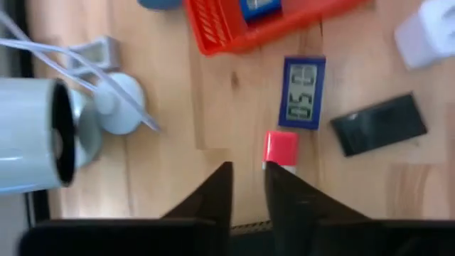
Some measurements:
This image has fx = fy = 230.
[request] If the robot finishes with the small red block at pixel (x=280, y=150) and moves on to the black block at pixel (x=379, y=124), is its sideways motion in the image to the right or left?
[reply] right
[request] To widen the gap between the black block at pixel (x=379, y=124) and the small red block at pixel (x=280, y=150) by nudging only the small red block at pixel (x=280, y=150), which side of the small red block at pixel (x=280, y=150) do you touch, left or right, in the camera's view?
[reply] right
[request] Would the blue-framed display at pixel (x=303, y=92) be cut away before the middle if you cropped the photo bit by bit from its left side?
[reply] no
